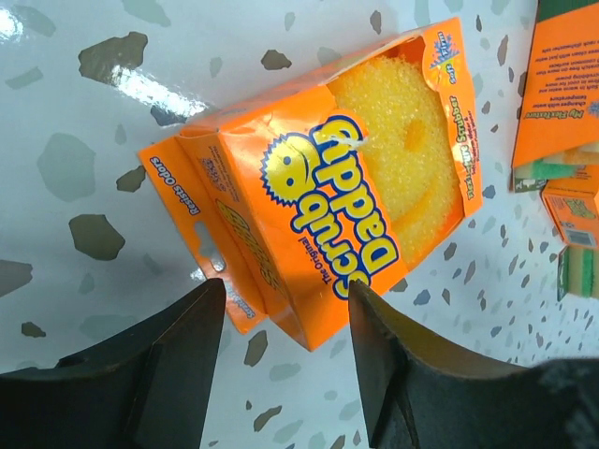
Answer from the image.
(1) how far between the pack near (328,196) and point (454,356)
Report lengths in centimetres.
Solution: ~8.3 centimeters
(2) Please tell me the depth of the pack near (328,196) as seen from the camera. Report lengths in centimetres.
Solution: ~14.5 centimeters
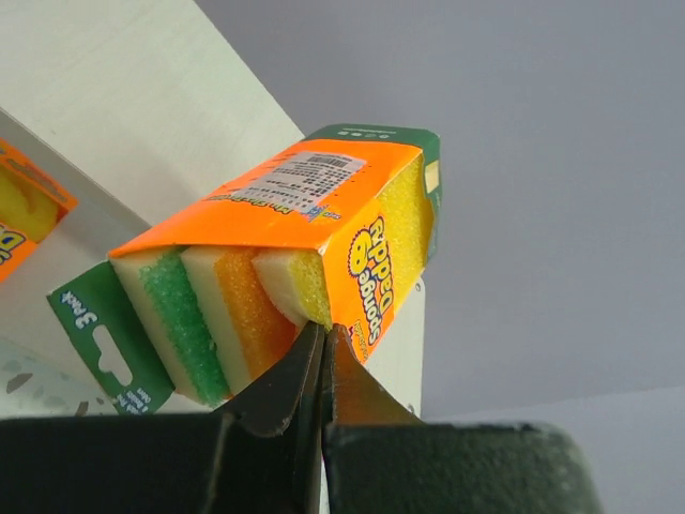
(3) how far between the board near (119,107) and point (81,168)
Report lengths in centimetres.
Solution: ~5.0 centimeters
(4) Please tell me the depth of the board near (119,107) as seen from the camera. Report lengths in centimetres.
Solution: ~24.2 centimeters
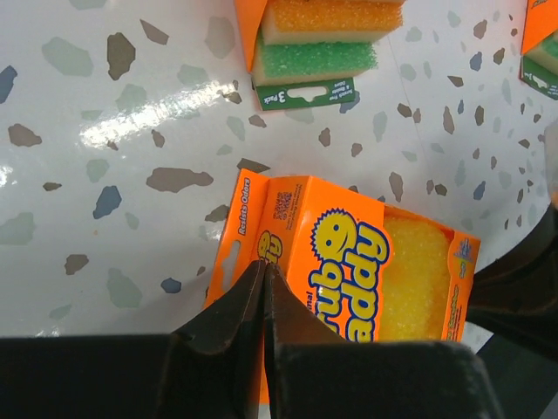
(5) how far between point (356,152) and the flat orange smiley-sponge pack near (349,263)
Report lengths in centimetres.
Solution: ~8.3 centimeters
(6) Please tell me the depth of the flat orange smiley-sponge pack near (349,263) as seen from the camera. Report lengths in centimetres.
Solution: ~15.9 centimeters
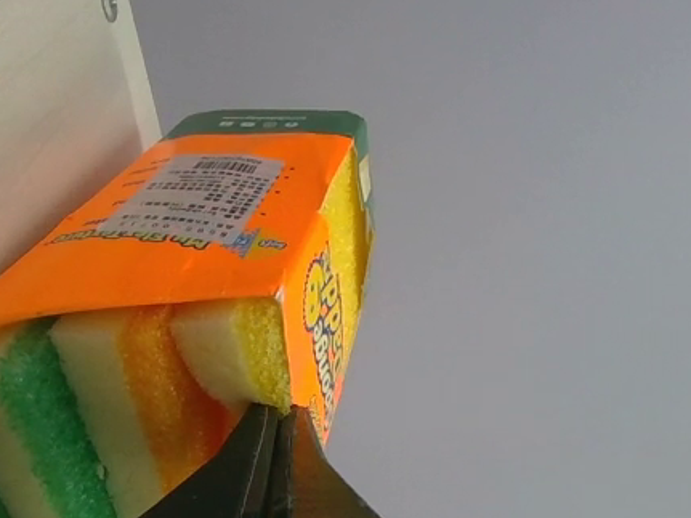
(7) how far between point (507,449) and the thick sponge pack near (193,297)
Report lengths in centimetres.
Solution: ~54.9 centimeters
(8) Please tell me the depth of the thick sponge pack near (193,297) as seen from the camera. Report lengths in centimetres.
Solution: ~12.2 centimeters
